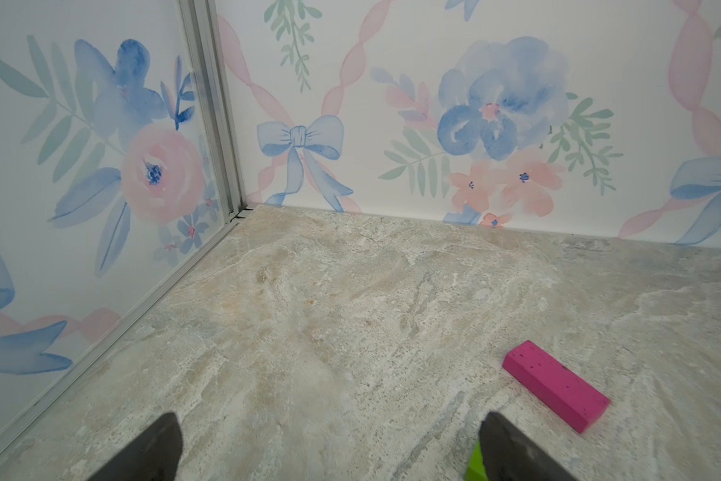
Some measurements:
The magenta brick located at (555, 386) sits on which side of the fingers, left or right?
right
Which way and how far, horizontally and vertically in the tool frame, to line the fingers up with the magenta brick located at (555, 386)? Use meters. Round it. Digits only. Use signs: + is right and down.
(0.16, 0.10)
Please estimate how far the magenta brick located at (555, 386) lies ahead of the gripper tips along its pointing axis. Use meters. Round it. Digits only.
0.10
